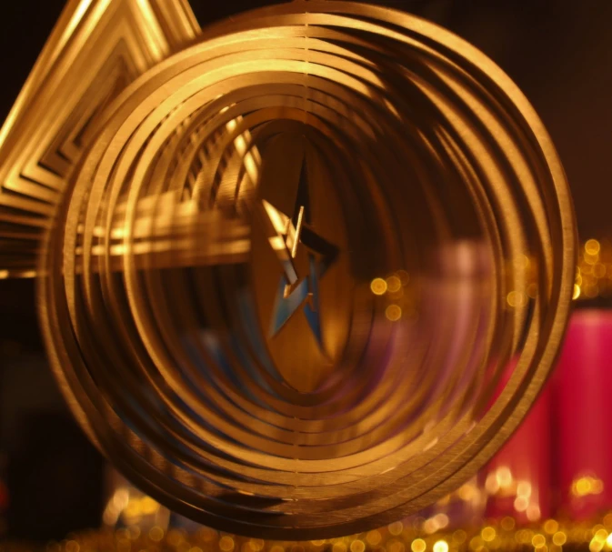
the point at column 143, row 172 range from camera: 0.525 m
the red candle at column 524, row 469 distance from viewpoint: 0.632 m
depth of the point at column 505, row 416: 0.550 m
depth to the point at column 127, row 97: 0.515 m
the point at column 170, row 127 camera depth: 0.525 m
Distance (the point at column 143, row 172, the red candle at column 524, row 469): 0.289 m
